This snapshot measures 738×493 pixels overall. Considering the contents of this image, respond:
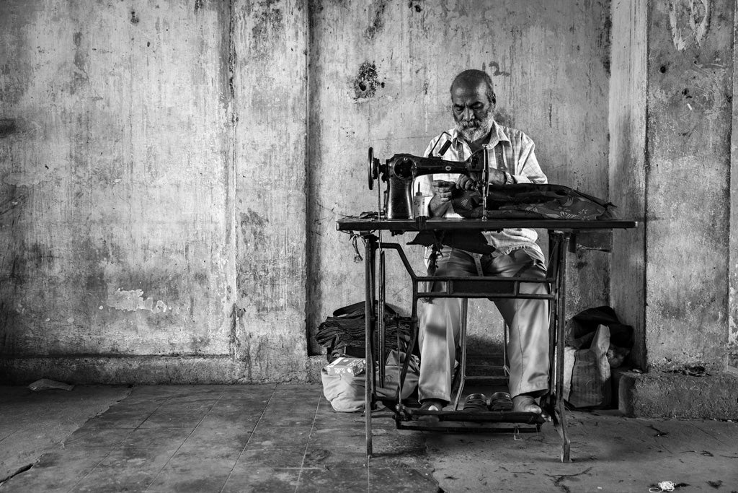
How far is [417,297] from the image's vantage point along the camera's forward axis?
2906 mm

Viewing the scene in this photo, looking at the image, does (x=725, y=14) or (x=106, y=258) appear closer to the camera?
(x=725, y=14)

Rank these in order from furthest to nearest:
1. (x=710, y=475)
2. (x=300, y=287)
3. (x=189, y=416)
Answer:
(x=300, y=287) → (x=189, y=416) → (x=710, y=475)

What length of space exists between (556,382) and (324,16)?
2.60 m

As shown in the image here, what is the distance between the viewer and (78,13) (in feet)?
13.3

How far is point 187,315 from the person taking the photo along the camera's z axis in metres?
4.18

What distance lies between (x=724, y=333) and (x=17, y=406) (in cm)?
394

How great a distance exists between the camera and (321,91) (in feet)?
13.4

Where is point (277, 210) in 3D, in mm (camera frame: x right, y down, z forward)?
(-575, -226, 4043)

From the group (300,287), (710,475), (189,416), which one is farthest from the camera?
(300,287)

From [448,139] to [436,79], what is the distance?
588mm

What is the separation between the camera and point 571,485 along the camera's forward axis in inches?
101

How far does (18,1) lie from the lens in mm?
4043

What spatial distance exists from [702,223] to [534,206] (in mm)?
1307

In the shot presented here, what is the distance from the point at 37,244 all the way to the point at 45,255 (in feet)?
0.28

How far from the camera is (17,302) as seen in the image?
415cm

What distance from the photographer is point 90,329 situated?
4.16m

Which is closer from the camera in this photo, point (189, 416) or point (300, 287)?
point (189, 416)

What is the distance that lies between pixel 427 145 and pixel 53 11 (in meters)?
2.49

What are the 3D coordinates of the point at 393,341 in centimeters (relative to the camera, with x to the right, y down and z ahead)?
(15, 56, 382)

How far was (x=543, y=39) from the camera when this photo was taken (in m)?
4.02

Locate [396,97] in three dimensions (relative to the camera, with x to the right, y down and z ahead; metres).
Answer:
(0.17, -0.94, 4.07)

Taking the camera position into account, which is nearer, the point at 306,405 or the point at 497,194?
the point at 497,194
